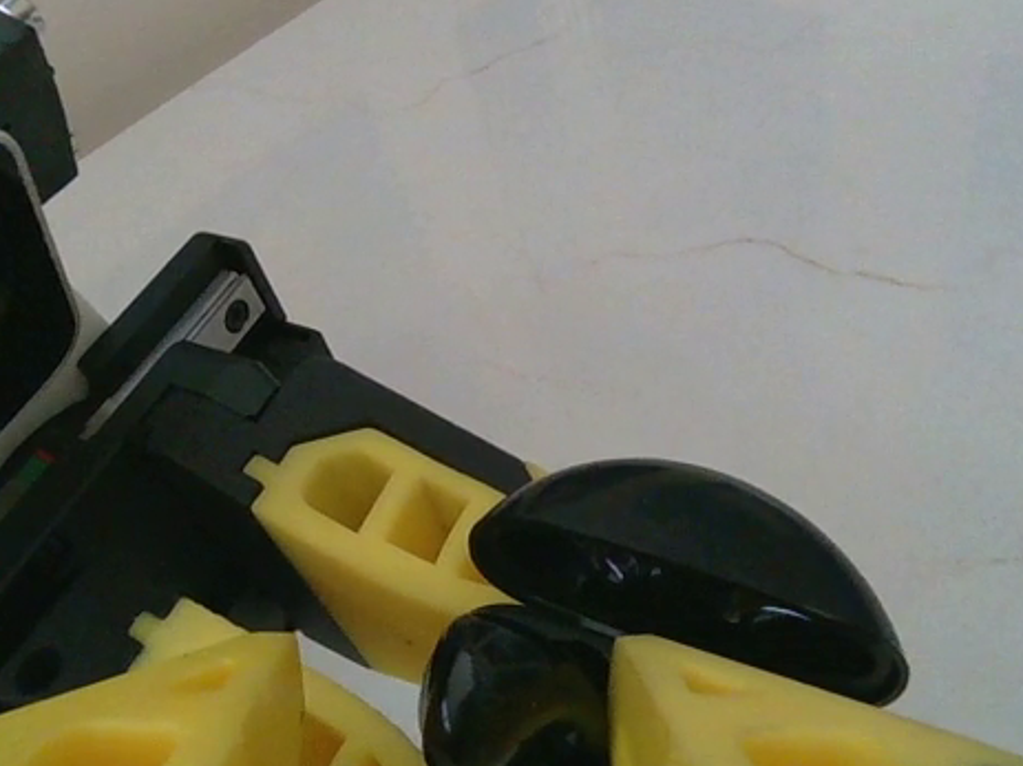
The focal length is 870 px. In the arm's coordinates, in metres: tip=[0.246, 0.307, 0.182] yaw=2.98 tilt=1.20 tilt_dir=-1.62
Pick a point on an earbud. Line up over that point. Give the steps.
Earbud: pixel (515, 709)
Where the gripper would land: (456, 677)
Gap right in the picture ≈ 0.007 m
Gap up in the picture ≈ -0.005 m
Picture right, in the arm's axes = (cos(yaw), sin(yaw)) = (cos(2.98), sin(2.98)) = (-0.987, 0.161)
Picture up, in the arm's axes = (-sin(yaw), cos(yaw)) = (-0.161, -0.987)
Move = gap right * picture right + gap up * picture up = 0.007 * (-0.987, 0.161) + (-0.005) * (-0.161, -0.987) = (-0.006, 0.006) m
Goal = tip + move = (0.246, 0.307) + (-0.006, 0.006) = (0.240, 0.313) m
Distance to move = sqrt((-0.006)^2 + 0.006^2) = 0.008 m
Lined up already (within 0.02 m)? 0.008 < 0.02, so yes
